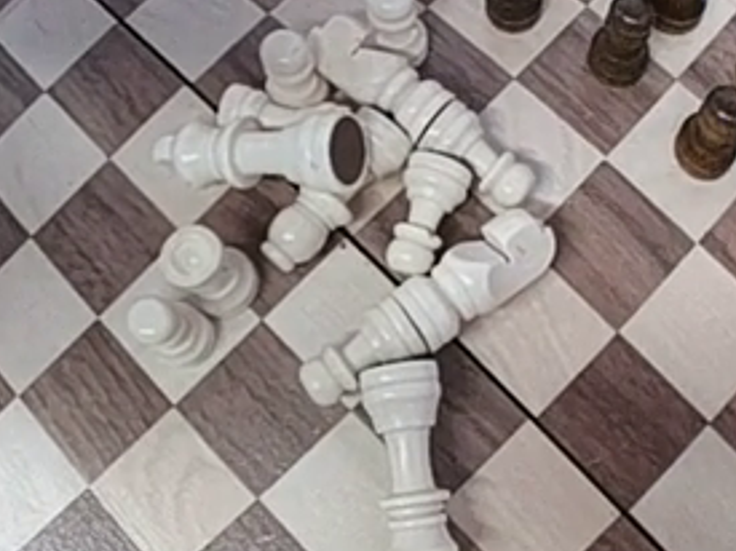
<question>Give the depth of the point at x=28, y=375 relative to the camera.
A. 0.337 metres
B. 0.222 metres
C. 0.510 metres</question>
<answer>B</answer>
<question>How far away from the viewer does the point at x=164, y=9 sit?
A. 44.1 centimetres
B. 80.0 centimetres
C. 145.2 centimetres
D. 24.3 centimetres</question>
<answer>D</answer>
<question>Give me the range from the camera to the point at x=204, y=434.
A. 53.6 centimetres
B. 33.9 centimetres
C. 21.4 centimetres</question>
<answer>C</answer>
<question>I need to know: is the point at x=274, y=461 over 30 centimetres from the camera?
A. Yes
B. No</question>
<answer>B</answer>
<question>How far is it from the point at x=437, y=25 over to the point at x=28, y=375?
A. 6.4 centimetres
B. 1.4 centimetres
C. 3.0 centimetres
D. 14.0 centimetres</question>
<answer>D</answer>
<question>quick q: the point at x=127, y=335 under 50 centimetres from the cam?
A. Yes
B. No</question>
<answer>A</answer>
